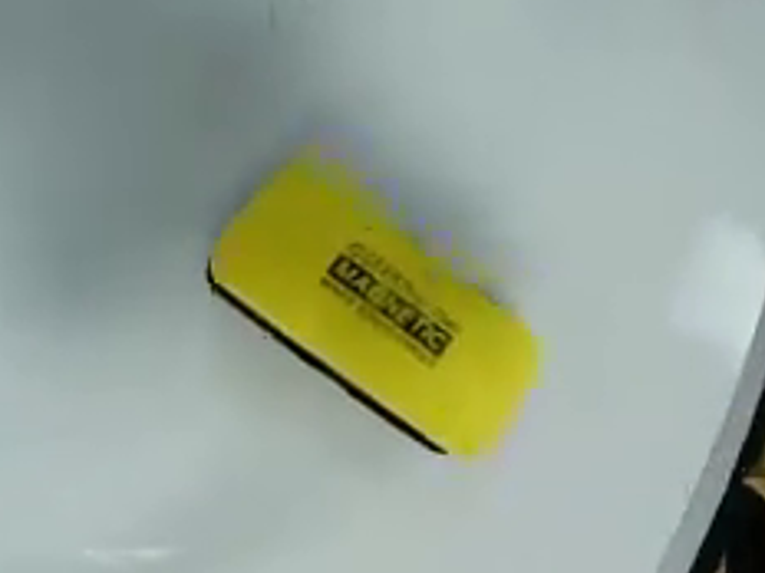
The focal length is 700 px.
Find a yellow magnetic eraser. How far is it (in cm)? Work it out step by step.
Location: (314, 261)
Edges: (249, 203), (513, 411)
Span in pixels = sqrt((513 - 249)**2 + (411 - 203)**2) = 336 px
Real span ~ 10.9 cm
Distance = focal length * real span / span in pixels = 700 * 10.9 / 336 = 22.7 cm
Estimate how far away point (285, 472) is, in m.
0.216
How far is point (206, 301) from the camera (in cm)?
22.8
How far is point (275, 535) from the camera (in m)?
0.209
